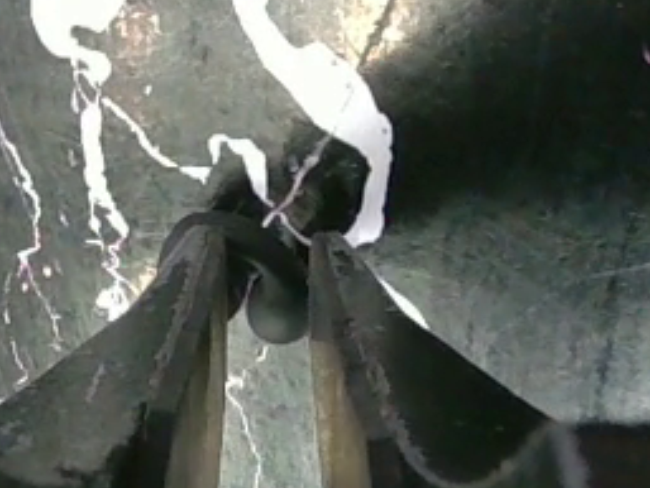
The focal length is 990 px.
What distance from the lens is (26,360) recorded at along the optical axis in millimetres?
212

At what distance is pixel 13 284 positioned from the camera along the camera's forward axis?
0.20 metres

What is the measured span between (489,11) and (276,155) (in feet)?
0.14

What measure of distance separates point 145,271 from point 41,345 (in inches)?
1.57

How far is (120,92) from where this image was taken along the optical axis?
6.37 inches

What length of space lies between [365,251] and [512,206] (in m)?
0.03

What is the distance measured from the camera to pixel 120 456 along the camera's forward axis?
0.07 metres

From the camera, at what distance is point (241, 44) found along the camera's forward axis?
146mm

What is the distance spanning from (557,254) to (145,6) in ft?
0.24

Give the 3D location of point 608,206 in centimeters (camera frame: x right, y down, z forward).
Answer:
(3.8, -0.5, 13.5)

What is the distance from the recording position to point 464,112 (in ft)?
0.45

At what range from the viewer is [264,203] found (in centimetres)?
16.1

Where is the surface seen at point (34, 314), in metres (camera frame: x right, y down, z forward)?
(-0.060, 0.014, 0.203)

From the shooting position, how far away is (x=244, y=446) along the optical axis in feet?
0.64

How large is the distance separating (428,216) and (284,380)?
4.9 centimetres

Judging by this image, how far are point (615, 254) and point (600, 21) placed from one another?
3.4 centimetres

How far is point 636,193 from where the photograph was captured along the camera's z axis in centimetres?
13.3

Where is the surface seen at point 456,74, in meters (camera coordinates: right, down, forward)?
(0.018, -0.023, 0.134)
